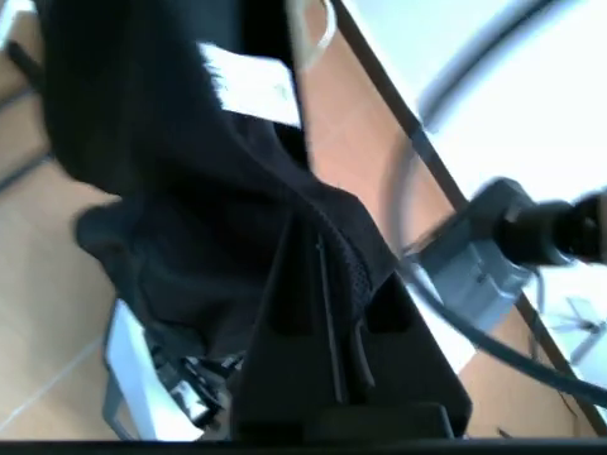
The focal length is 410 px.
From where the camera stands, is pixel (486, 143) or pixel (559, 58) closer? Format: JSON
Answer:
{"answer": "pixel (559, 58)"}
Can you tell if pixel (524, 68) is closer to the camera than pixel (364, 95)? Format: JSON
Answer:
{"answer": true}
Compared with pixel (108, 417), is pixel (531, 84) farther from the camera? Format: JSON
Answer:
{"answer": true}
